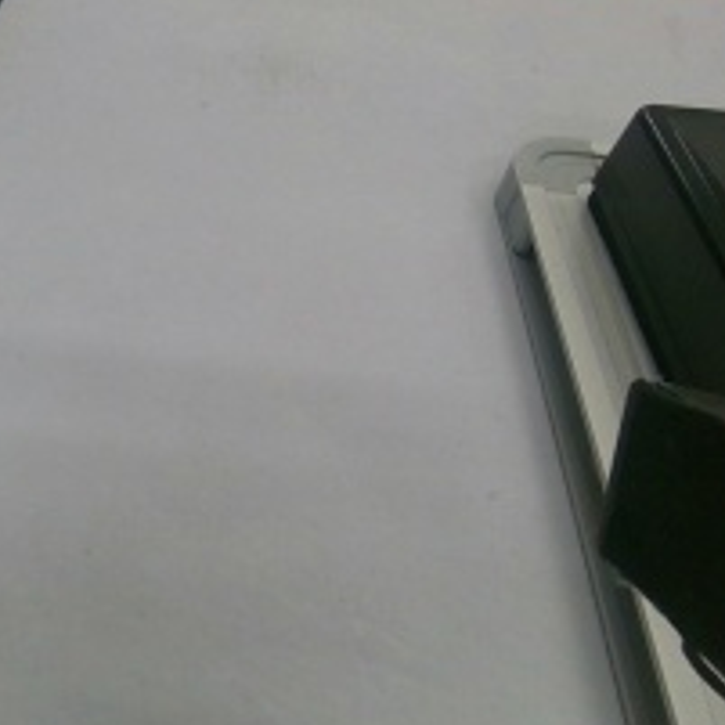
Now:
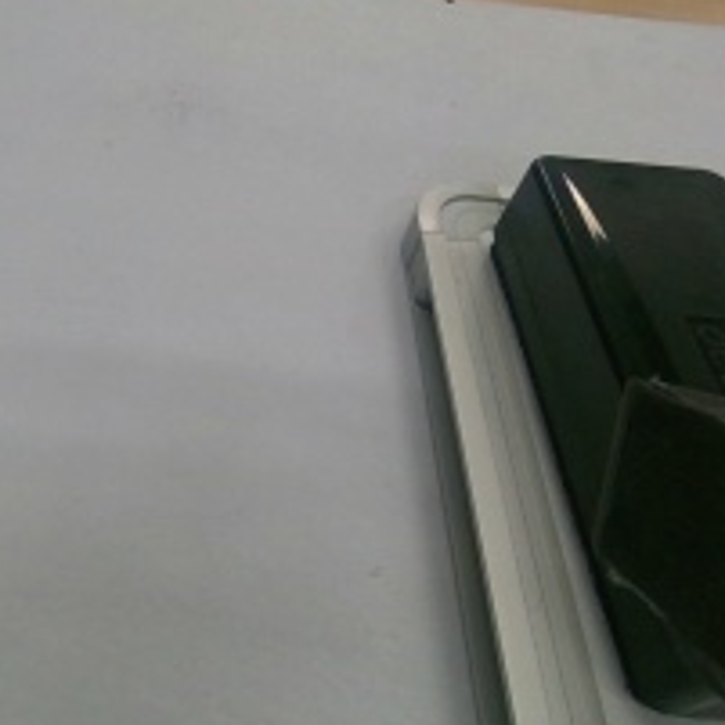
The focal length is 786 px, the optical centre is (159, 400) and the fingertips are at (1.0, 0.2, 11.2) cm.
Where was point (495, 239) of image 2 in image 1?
[594, 189]
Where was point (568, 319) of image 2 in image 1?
[680, 256]
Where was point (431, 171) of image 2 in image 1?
[520, 131]
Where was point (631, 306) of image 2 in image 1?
out of view
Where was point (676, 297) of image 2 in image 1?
out of view
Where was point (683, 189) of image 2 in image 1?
out of view
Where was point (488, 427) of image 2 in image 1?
[601, 363]
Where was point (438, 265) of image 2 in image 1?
[538, 213]
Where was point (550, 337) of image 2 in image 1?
[654, 277]
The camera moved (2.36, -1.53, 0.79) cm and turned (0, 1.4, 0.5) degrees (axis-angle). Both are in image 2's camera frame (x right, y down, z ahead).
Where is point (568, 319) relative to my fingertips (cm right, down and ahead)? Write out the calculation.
In image 1: (680, 256)
Lens distortion: small
Without the rotation = (680, 256) rotated by (0, -1.4, -0.5) degrees = (652, 254)
Shift in x = 652 - 568 = 84 px
Pixels from centre = 652 - 159 = 493 px
Depth = (focal length * move right - pixels from centre * move ahead) / shift = (786 * 2.36 - 493 * 0.79) / 84 = (1854.96 - 389.47) / 84 = 1465.49 / 84 = 17.4 cm
Right of the camera = (x - centre x) * depth / focal length = (568 - 159) * 17.4 / 786 = 9.1 cm
Down from the camera = (y - centre y) * depth / focal length = (319 - 400) * 17.4 / 786 = -1.8 cm
From the fingertips = (right, down, depth) - fingertips = (9.1, -1.8, 17.4) - (1.0, 0.2, 11.2) = (8.1, -2.0, 6.2) cm
Between the fingers? no
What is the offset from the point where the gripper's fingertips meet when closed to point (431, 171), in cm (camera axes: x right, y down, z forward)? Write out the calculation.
In image 1: (520, 131)
Lens distortion: small
Without the rotation = (520, 131) rotated by (0, -1.4, -0.5) degrees = (495, 131)
Shift in x = 495 - 431 = 64 px
Pixels from centre = 495 - 159 = 336 px
Depth = (focal length * move right - pixels from centre * move ahead) / shift = (786 * 2.36 - 336 * 0.79) / 64 = (1854.96 - 265.44) / 64 = 1589.52 / 64 = 24.8 cm
Right of the camera = (x - centre x) * depth / focal length = (431 - 159) * 24.8 / 786 = 8.6 cm
Down from the camera = (y - centre y) * depth / focal length = (171 - 400) * 24.8 / 786 = -7.2 cm
From the fingertips = (right, down, depth) - fingertips = (8.6, -7.2, 24.8) - (1.0, 0.2, 11.2) = (7.6, -7.4, 13.6) cm
Between the fingers? no
